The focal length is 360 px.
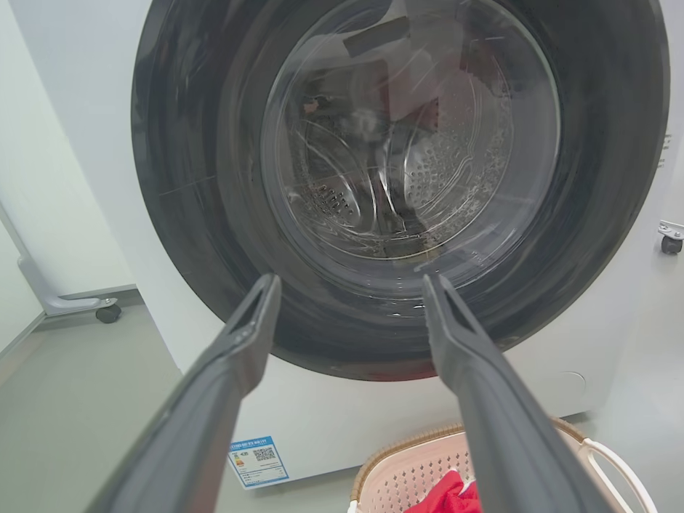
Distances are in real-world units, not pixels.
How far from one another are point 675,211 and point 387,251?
137.1 centimetres

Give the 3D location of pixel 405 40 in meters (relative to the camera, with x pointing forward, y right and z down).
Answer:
(0.315, 0.055, -0.188)

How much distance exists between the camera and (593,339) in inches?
18.81

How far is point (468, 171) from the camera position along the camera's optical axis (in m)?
0.406

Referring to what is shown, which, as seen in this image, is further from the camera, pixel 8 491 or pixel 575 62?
pixel 8 491

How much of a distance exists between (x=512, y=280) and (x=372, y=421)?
0.891 feet

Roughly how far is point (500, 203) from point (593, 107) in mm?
126

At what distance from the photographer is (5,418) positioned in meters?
0.762

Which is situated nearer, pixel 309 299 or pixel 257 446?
pixel 309 299

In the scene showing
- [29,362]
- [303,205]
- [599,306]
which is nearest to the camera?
[303,205]

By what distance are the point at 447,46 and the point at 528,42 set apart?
0.231 feet

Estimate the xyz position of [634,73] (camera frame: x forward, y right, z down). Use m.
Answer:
(0.312, 0.263, -0.166)

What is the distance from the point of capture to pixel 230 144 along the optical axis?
0.304m

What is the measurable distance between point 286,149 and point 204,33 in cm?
11.2

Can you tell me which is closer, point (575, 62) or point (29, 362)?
point (575, 62)

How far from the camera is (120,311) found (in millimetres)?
1115

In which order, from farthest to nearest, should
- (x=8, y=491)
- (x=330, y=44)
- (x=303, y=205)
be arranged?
1. (x=8, y=491)
2. (x=303, y=205)
3. (x=330, y=44)

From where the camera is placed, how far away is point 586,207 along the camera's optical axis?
0.373 m

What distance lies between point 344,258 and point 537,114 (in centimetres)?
24.7

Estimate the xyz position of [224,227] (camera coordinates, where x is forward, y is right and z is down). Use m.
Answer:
(0.337, -0.109, -0.027)

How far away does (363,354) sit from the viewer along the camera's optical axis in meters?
0.402

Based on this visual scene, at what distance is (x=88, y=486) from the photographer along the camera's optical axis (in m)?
0.591

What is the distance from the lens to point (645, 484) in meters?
0.481
